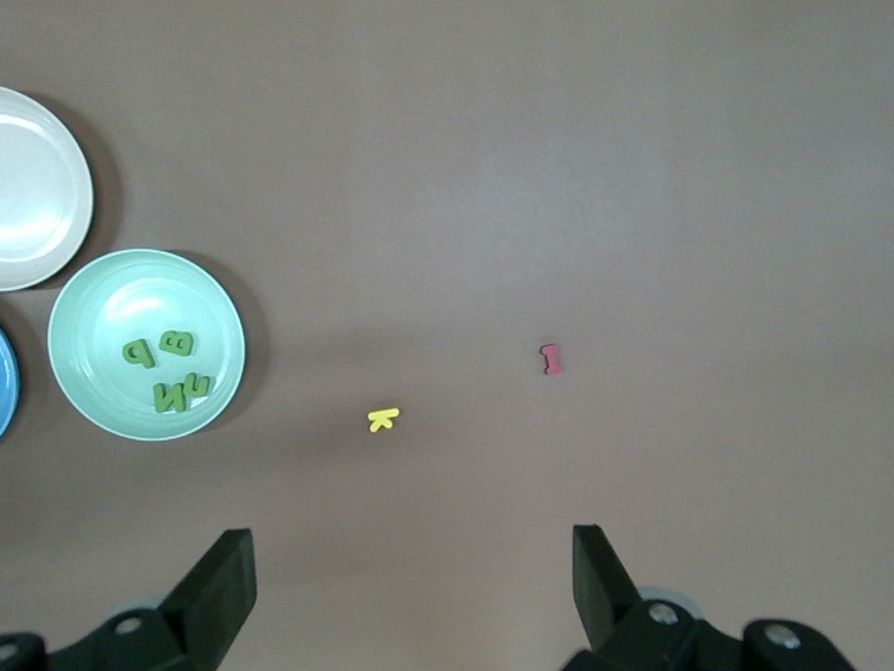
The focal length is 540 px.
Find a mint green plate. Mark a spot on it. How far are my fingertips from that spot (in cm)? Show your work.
Where the fingertips would meet: at (414, 534), depth ≈ 16.4 cm
Mint green plate: at (141, 320), depth ≈ 56.3 cm
Forward = object depth − fingertip depth = 56.3 − 16.4 = 39.9 cm
Right of the fingertips ≈ -31.2 cm
Down from the fingertips ≈ -7.8 cm
Total distance = √(forward² + right² + down²) = √(39.9² + (-31.2)² + (-7.8)²) = 51.2 cm
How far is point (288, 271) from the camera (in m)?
0.569
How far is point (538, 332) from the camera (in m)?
0.588
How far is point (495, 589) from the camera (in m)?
0.624
